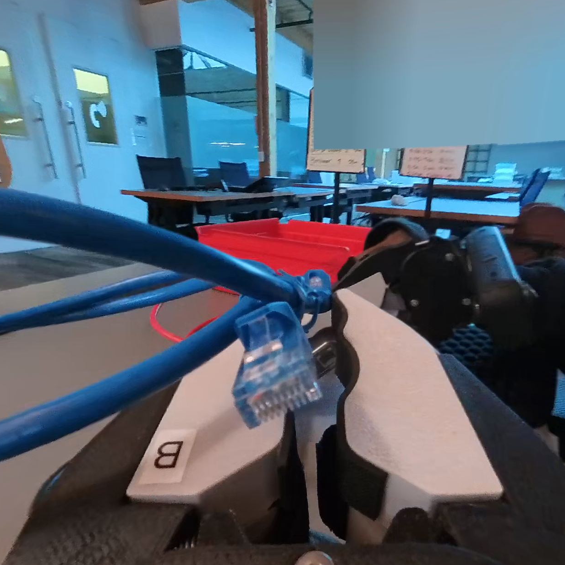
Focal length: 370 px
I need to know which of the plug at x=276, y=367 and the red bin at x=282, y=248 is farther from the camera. The red bin.
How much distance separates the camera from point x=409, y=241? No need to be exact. Around 270 mm.
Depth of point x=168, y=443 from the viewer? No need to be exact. Around 71 mm.
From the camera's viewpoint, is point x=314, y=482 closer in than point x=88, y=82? Yes.
